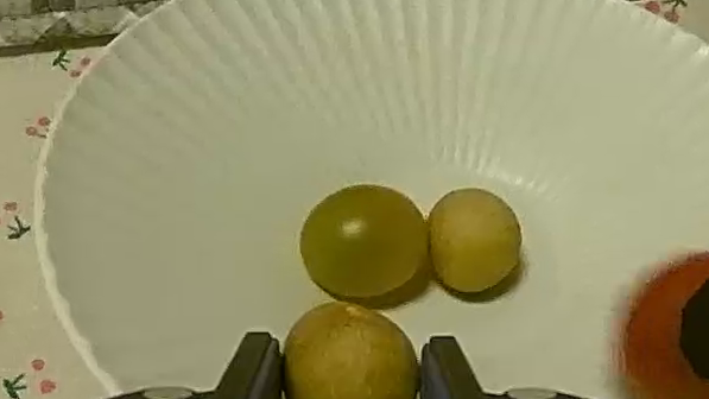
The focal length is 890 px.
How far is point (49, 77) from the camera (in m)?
0.287
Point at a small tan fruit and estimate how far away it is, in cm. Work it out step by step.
Position in the image: (474, 241)
Edge pixels: (473, 187), (479, 298)
Span in pixels = √((479 - 473)² + (298 - 187)²) = 111 px
Physical span ≈ 2.9 cm
Distance from the camera = focal length × physical span / span in pixels = 890 × 2.9 / 111 = 23.3 cm
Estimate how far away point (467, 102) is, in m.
0.277
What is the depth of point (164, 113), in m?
0.235
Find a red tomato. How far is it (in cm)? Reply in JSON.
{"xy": [656, 336], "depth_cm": 16.8}
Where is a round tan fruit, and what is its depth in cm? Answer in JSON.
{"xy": [353, 378], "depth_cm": 14.9}
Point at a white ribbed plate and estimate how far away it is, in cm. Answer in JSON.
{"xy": [483, 63], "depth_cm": 28.1}
